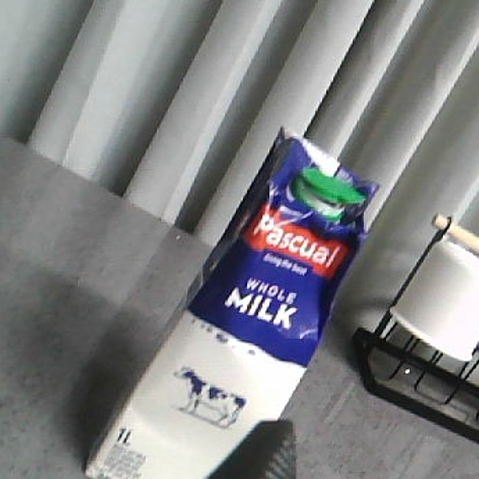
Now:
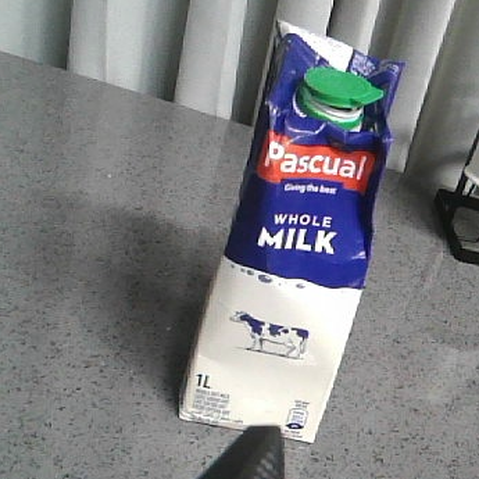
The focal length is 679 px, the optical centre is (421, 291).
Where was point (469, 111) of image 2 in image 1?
[398, 265]
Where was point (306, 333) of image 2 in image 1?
[242, 402]
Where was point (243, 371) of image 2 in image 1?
[169, 431]
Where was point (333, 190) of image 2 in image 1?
[304, 271]
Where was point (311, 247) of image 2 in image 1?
[271, 318]
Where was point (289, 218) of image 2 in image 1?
[260, 286]
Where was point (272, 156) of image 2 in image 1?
[262, 226]
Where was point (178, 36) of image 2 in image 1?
[144, 142]
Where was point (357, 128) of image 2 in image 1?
[337, 222]
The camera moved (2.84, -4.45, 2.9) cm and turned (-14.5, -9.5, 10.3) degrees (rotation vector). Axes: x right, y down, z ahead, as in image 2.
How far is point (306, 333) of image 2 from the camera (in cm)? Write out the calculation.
Match in image 1: (242, 402)
Lens distortion: small
With the camera's turn undone = (242, 402) rotated by (14.5, 9.5, -10.3) degrees = (366, 248)
Disparity in y = 248 - 333 = -85 px
Pixels from centre = 248 - 291 = -43 px
Depth = (focal length * move down - pixels from centre * move ahead) / disparity = (679 * (-4.45) - (-43) * 2.9) / (-85) = (-3021.55 - (-124.7)) / (-85) = -2896.85 / (-85) = 34.1 cm
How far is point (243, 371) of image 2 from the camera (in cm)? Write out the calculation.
Match in image 1: (169, 431)
Lens distortion: small
With the camera's turn undone = (169, 431) rotated by (14.5, 9.5, -10.3) degrees = (307, 286)
Disparity in y = 286 - 371 = -85 px
Pixels from centre = 286 - 291 = -5 px
Depth = (focal length * move down - pixels from centre * move ahead) / disparity = (679 * (-4.45) - (-5) * 2.9) / (-85) = (-3021.55 - (-14.5)) / (-85) = -3007.05 / (-85) = 35.4 cm
